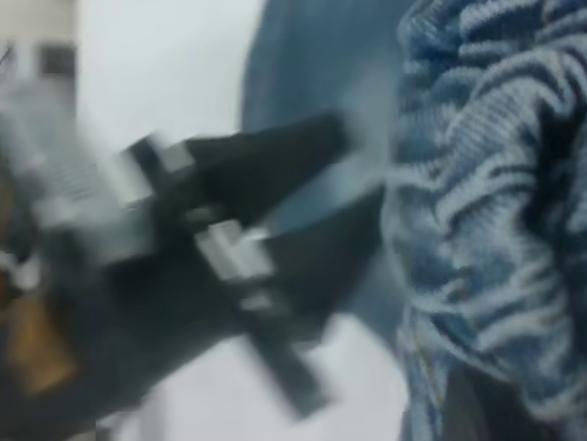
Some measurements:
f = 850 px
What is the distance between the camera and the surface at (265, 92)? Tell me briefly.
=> Close to 22.6 inches.
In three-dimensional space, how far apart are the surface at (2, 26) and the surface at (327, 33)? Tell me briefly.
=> roughly 23.4 inches
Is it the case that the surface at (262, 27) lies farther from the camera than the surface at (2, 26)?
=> no
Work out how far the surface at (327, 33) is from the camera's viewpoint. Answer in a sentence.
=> It's roughly 20.1 inches from the lens.
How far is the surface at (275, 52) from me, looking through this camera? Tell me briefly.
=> About 22.0 inches from the camera.
